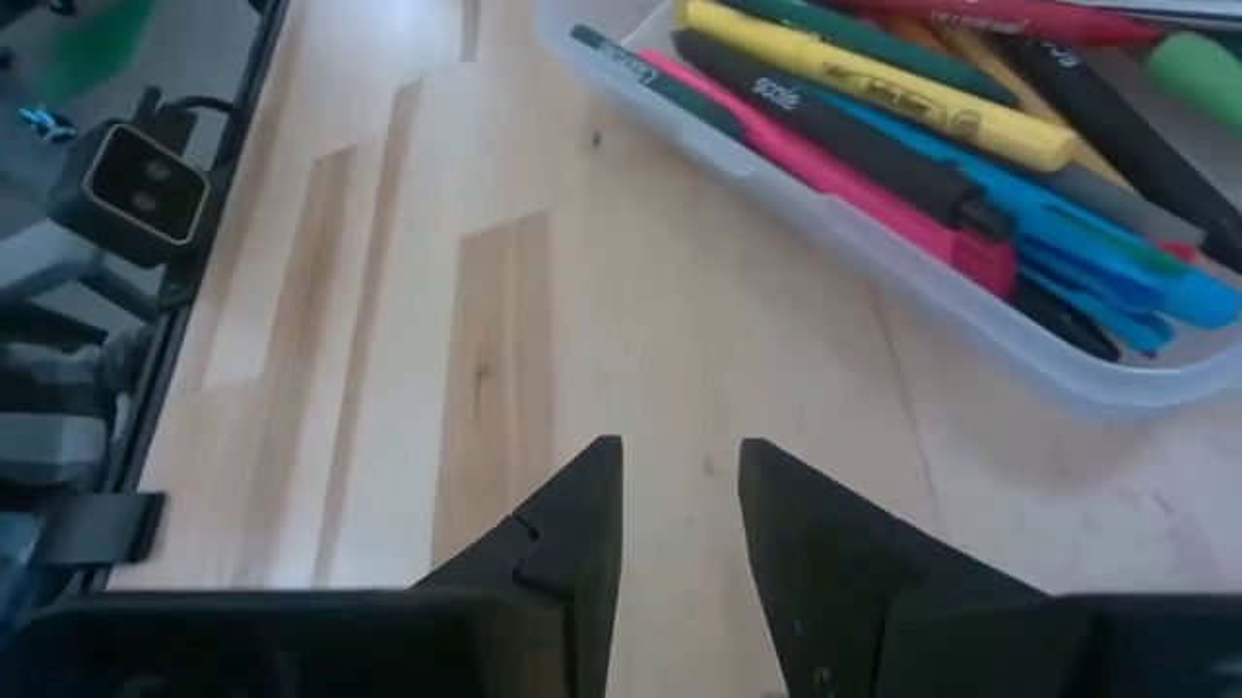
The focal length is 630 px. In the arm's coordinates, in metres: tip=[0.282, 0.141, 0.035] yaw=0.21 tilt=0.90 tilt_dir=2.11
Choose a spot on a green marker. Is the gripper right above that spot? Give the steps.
Green marker: pixel (839, 30)
Going straight down, the gripper lands at: (743, 521)
Error right in the picture ≈ 0.042 m
Error up in the picture ≈ 0.121 m
Picture right, in the arm's axes = (cos(yaw), sin(yaw)) = (cos(0.21), sin(0.21)) = (0.978, 0.208)
Picture up, in the arm's axes = (-sin(yaw), cos(yaw)) = (-0.208, 0.978)
Move = error right × picture right + error up × picture up = 0.042 × (0.978, 0.208) + 0.121 × (-0.208, 0.978) = (0.016, 0.127) m
Target = tip + move = (0.282, 0.141) + (0.016, 0.127) = (0.298, 0.268) m
Length of the move = √(0.016² + 0.127²) = 0.128 m
Lined up (within 0.02 m)? 0.128 ≥ 0.02, so no
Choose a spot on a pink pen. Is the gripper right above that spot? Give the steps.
Pink pen: pixel (984, 260)
Going straight down, the gripper lands at: (743, 521)
Error right in the picture ≈ 0.058 m
Error up in the picture ≈ 0.041 m
Picture right, in the arm's axes = (cos(yaw), sin(yaw)) = (cos(0.21), sin(0.21)) = (0.978, 0.208)
Picture up, in the arm's axes = (-sin(yaw), cos(yaw)) = (-0.208, 0.978)
Move = error right × picture right + error up × picture up = 0.058 × (0.978, 0.208) + 0.041 × (-0.208, 0.978) = (0.048, 0.052) m
Target = tip + move = (0.282, 0.141) + (0.048, 0.052) = (0.330, 0.193) m
Length of the move = √(0.048² + 0.052²) = 0.071 m
Lined up (within 0.02 m)? 0.071 ≥ 0.02, so no
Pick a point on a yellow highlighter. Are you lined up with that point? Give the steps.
Yellow highlighter: pixel (1037, 144)
Going straight down, the gripper lands at: (743, 521)
Error right in the picture ≈ 0.073 m
Error up in the picture ≈ 0.065 m
Picture right, in the arm's axes = (cos(yaw), sin(yaw)) = (cos(0.21), sin(0.21)) = (0.978, 0.208)
Picture up, in the arm's axes = (-sin(yaw), cos(yaw)) = (-0.208, 0.978)
Move = error right × picture right + error up × picture up = 0.073 × (0.978, 0.208) + 0.065 × (-0.208, 0.978) = (0.058, 0.079) m
Target = tip + move = (0.282, 0.141) + (0.058, 0.079) = (0.340, 0.220) m
Length of the move = √(0.058² + 0.079²) = 0.098 m
Lined up (within 0.02 m)? 0.098 ≥ 0.02, so no
